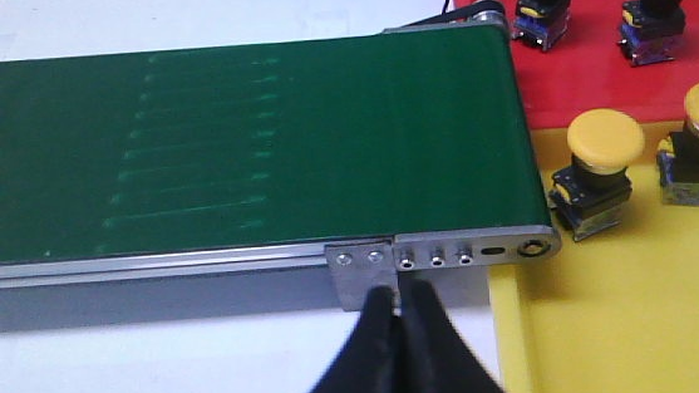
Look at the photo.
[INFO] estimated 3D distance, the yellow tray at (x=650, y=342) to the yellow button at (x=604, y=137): 11.1 cm
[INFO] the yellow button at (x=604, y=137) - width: 3.5 cm
